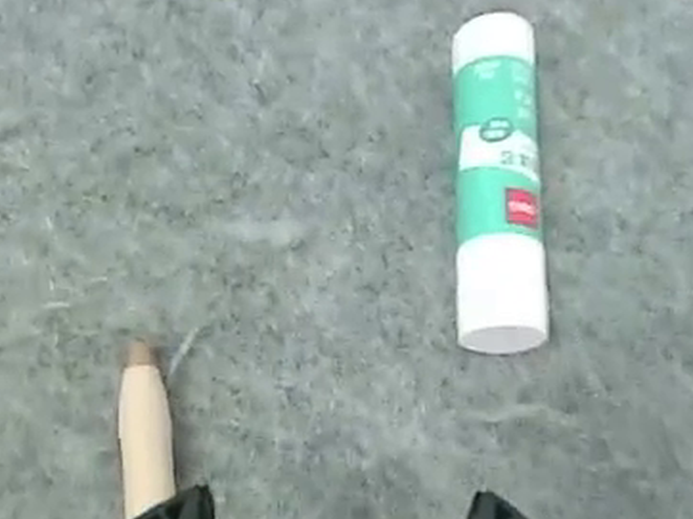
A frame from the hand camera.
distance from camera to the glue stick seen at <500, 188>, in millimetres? 202 millimetres, roughly.
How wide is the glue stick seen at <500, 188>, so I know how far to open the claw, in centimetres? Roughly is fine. 2 centimetres or so.
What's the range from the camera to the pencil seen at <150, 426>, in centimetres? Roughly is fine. That's 18 centimetres.
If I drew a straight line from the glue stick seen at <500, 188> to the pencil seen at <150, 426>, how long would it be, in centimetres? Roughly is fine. They're about 10 centimetres apart.
